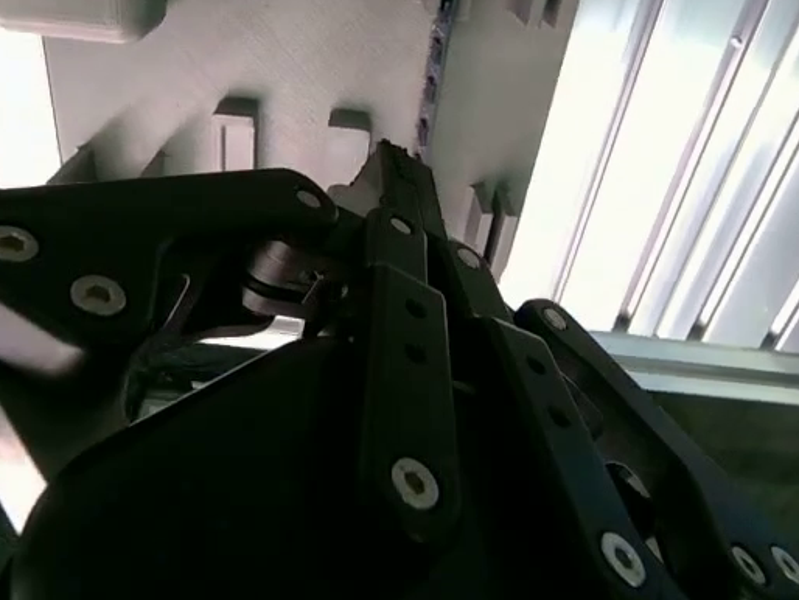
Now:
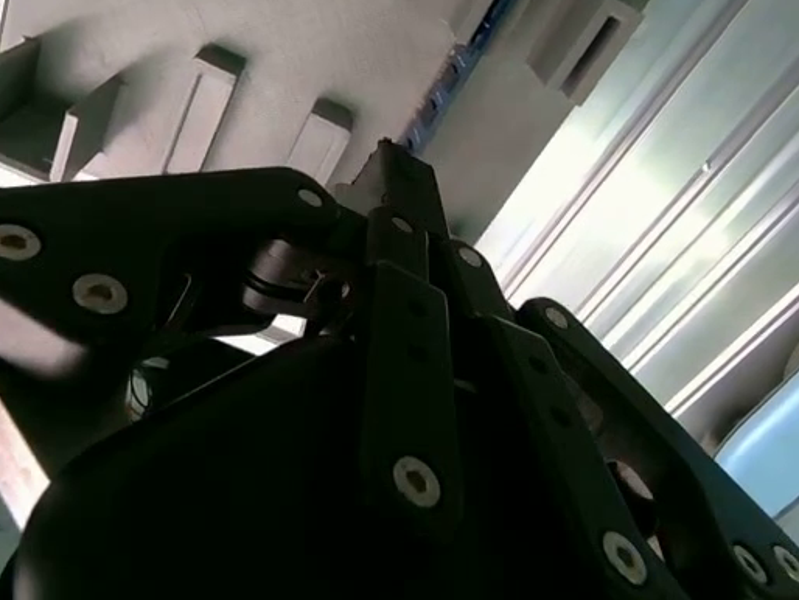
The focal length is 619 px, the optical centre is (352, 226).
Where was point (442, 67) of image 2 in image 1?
[429, 43]
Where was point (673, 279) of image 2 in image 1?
[745, 163]
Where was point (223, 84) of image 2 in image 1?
[244, 128]
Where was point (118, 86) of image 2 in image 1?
[163, 159]
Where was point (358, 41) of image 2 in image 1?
[347, 47]
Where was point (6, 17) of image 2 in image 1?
[59, 135]
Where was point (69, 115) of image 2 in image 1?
hidden
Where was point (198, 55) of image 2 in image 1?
[216, 111]
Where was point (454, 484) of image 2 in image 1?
on the gripper
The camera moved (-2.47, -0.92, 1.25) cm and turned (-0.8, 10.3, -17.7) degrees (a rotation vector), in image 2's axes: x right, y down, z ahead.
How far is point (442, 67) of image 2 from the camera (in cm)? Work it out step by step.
Same point in image 1: (429, 43)
Lens distortion: small
Corrected for the turn = (429, 43) rotated by (0.8, -10.3, 17.7) degrees = (372, 51)
Shift in x = 372 - 442 = -70 px
Pixels from centre = 372 - 352 = 20 px
Depth = (focal length * move right - pixels from centre * move ahead) / shift = (619 * (-2.47) - 20 * 1.25) / (-70) = (-1528.93 - 25) / (-70) = -1553.93 / (-70) = 22.2 cm
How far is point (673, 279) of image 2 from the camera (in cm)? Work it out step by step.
Same point in image 1: (745, 163)
Lens distortion: small
Corrected for the turn = (745, 163) rotated by (0.8, -10.3, 17.7) degrees = (607, 256)
Shift in x = 607 - 673 = -66 px
Pixels from centre = 607 - 352 = 255 px
Depth = (focal length * move right - pixels from centre * move ahead) / shift = (619 * (-2.47) - 255 * 1.25) / (-66) = (-1528.93 - 318.75) / (-66) = -1847.68 / (-66) = 28.0 cm
